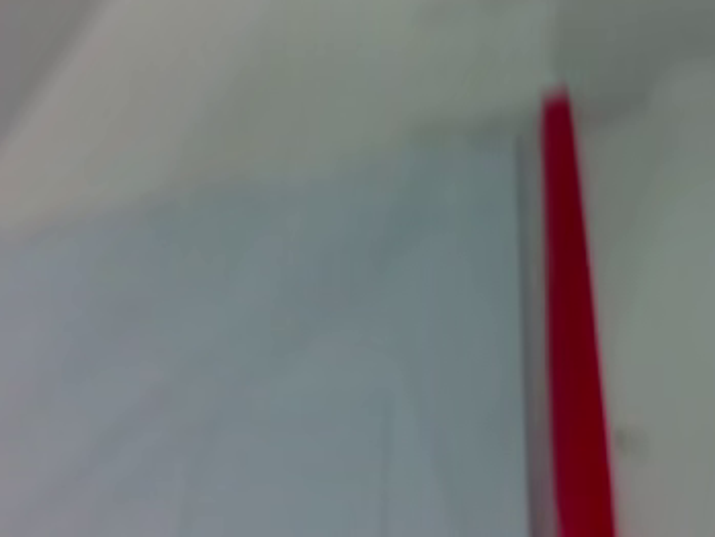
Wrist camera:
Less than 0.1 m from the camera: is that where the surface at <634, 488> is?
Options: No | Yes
No
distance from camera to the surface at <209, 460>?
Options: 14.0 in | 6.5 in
14.0 in
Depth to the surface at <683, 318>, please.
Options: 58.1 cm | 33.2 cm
33.2 cm
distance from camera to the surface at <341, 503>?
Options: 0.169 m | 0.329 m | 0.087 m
0.329 m
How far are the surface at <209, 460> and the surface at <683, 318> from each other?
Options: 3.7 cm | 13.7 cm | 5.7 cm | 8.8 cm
13.7 cm
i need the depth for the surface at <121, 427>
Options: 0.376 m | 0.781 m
0.376 m
